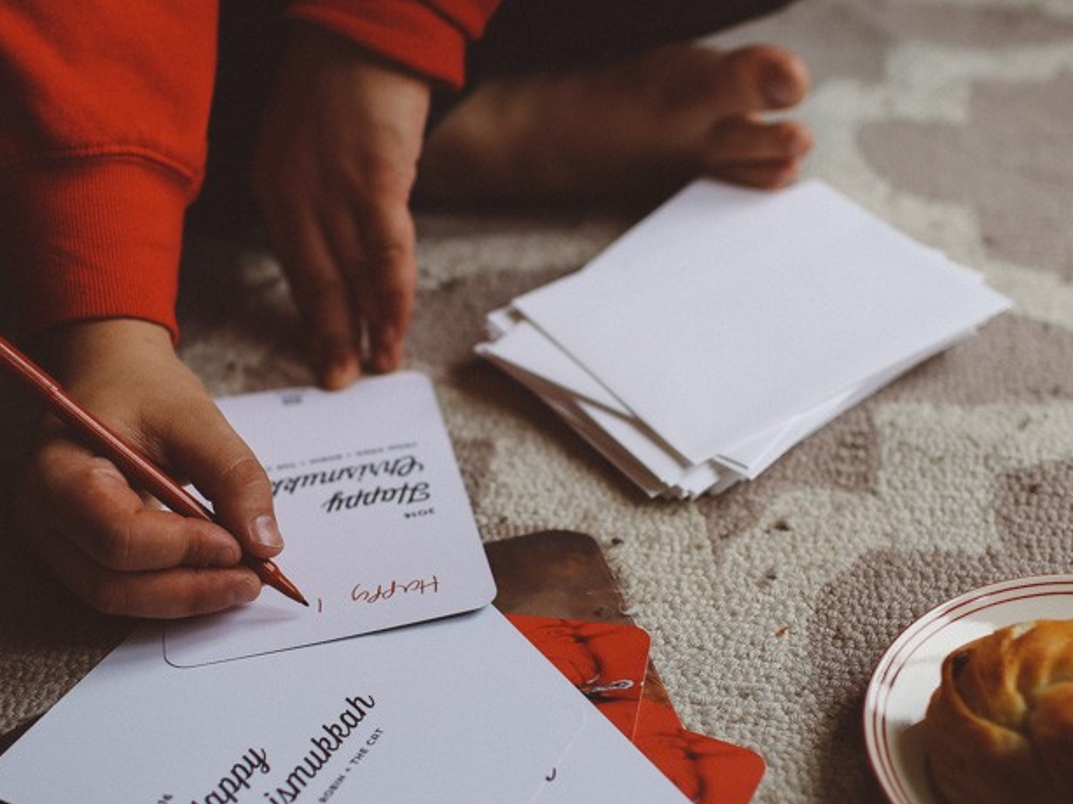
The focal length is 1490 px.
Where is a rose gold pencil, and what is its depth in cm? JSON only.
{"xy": [103, 439], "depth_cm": 52.9}
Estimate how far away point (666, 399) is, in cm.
62.5
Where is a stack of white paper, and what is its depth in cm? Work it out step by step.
Position in the image: (734, 332)
Edge pixels: (519, 380), (976, 275)
Size in pixels = √((976 − 519)² + (380 − 275)²) = 469 px
True size ≈ 20.8 cm
Distance = focal length × true size ÷ size in pixels = 1490 × 20.8 ÷ 469 = 66.1 cm
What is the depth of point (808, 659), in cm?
54.4
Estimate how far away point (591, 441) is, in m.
0.63
